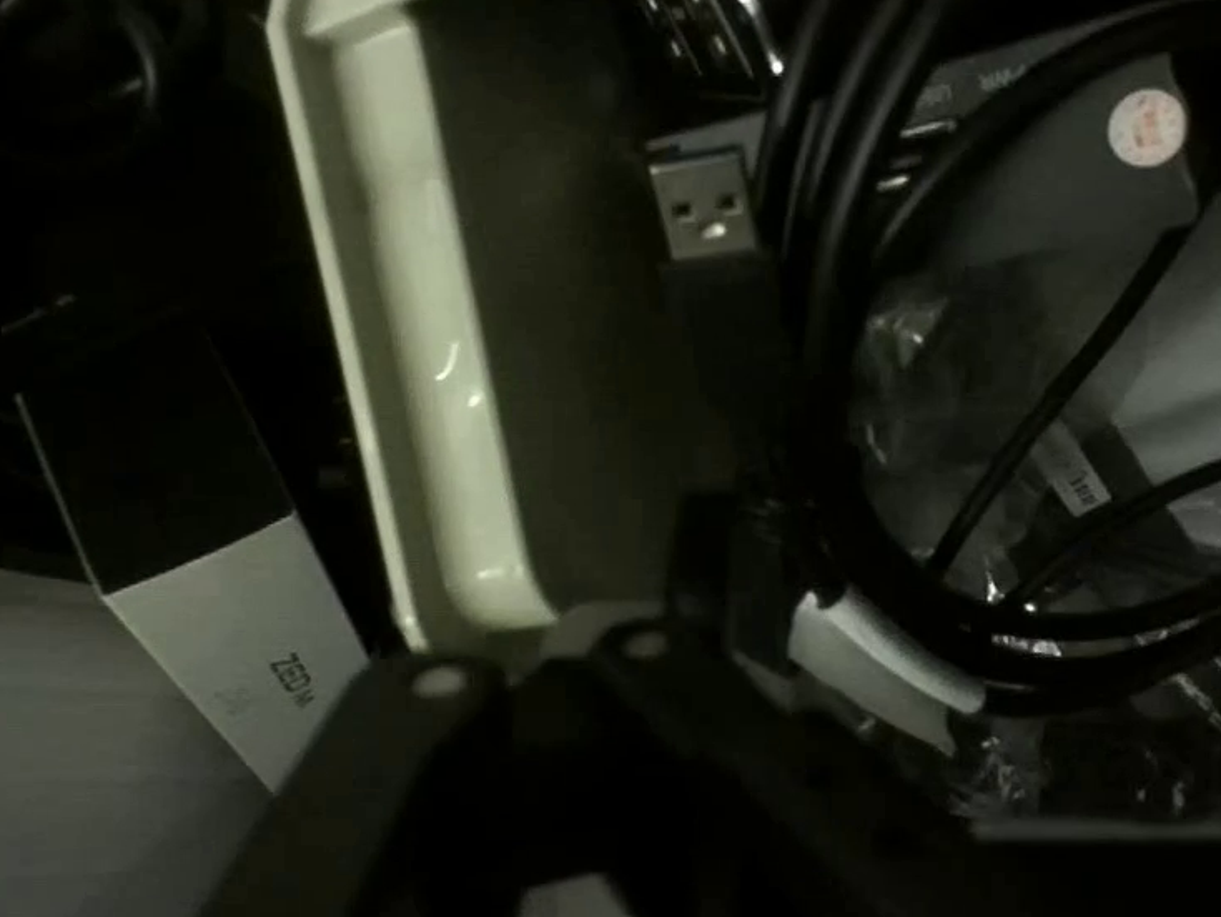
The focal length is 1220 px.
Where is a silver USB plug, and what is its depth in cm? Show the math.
Location: (707, 203)
Opposite edges: (694, 153), (710, 258)
Apparent size = √((710 − 694)² + (258 − 153)²) = 106 px
True size ≈ 1.5 cm
Depth = focal length × true size / apparent size = 1220 × 1.5 / 106 = 17.3 cm
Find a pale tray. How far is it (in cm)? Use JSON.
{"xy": [430, 338], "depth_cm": 17.6}
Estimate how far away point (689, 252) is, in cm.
17.7
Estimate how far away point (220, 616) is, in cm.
29.3
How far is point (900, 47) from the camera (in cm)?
16.4
